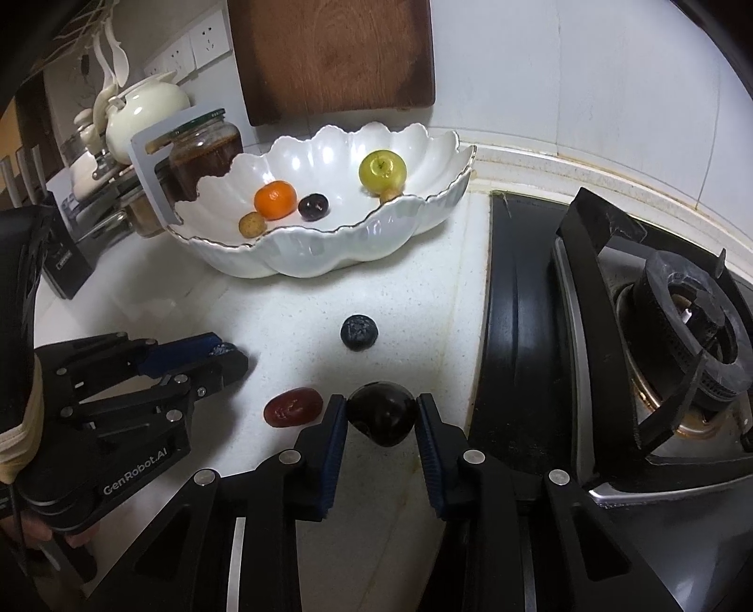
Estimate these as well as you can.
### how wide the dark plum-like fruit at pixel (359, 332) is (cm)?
roughly 2.1 cm

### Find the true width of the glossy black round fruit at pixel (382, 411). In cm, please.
Close to 2.7 cm.

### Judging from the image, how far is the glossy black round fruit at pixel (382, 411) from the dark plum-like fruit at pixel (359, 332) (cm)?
roughly 6.3 cm

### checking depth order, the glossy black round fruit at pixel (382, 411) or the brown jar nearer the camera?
The glossy black round fruit.

